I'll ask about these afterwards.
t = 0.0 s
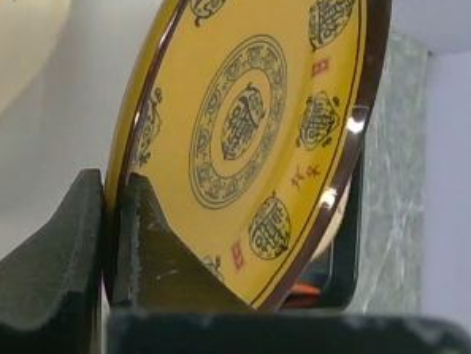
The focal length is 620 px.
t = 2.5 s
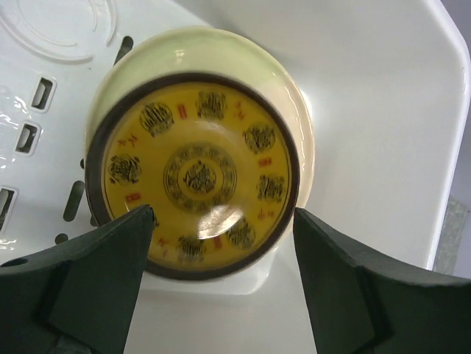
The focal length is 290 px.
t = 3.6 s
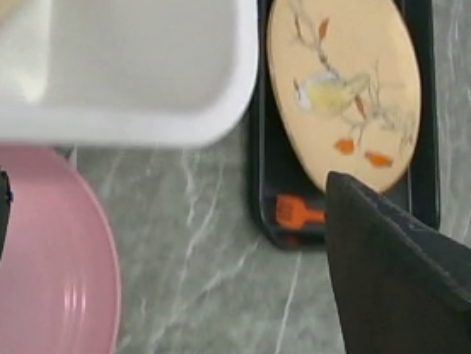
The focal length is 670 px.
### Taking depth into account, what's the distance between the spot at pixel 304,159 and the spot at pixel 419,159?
I'd say 18.2 centimetres.

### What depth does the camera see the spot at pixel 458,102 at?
The depth is 73.0 centimetres.

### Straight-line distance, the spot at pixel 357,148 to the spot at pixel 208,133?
Around 34.4 centimetres, point to point.

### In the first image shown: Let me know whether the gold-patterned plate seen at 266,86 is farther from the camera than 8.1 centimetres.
Yes.

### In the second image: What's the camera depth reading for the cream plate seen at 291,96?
The camera is 28.3 centimetres from the cream plate seen at 291,96.

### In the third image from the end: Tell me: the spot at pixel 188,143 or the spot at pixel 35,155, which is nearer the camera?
It looks like the spot at pixel 188,143 is nearer.

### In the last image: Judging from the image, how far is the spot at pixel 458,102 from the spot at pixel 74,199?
I get 50.1 centimetres.

